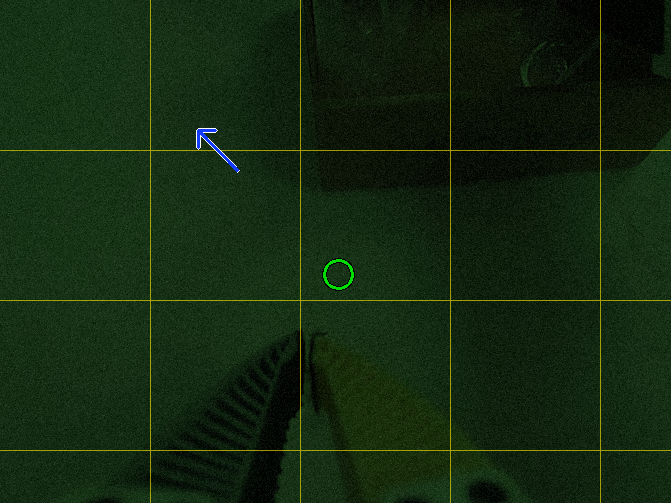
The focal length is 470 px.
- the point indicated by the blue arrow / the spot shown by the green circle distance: 4.5 inches
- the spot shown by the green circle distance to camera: 8.1 inches
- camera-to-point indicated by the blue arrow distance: 9.9 inches
